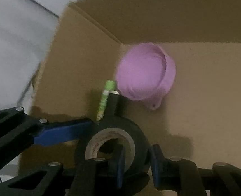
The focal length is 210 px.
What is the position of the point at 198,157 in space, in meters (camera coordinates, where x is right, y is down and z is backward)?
(0.079, 0.060, -0.193)

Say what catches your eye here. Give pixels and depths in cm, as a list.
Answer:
- purple collapsible cup (142, 77): 23.9 cm
- black tape roll (136, 133): 14.8 cm
- black cylinder (113, 102): 25.6 cm
- open cardboard box (195, 7): 16.5 cm

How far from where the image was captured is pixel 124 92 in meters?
0.24

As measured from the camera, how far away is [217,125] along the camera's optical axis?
0.19 meters

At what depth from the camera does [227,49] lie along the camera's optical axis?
20.1cm

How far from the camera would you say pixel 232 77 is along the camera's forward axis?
19.2 centimetres

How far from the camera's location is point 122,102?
0.26m

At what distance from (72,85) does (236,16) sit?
18.9 centimetres

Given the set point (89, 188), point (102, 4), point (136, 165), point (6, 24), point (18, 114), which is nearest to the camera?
point (89, 188)

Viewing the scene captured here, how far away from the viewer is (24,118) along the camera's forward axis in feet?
0.55

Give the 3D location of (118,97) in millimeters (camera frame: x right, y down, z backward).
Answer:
(-2, -1, -256)

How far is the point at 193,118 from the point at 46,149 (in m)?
0.16

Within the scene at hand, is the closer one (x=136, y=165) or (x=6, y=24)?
(x=136, y=165)

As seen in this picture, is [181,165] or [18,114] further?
[18,114]

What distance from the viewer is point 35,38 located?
1.09m

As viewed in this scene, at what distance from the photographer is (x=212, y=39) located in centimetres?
20.9

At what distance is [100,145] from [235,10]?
160mm

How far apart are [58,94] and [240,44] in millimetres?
208
